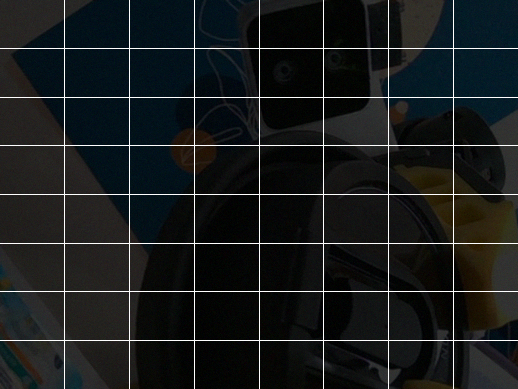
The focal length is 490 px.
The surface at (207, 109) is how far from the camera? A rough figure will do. about 0.67m
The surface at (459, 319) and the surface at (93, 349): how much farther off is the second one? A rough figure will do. about 0.58m
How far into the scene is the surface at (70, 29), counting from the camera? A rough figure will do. about 0.65m
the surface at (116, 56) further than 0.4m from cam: yes
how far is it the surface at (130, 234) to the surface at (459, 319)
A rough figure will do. about 0.61m
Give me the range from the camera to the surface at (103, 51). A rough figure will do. about 0.65m
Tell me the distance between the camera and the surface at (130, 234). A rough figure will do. about 0.68m
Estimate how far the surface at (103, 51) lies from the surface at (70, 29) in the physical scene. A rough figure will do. about 0.05m
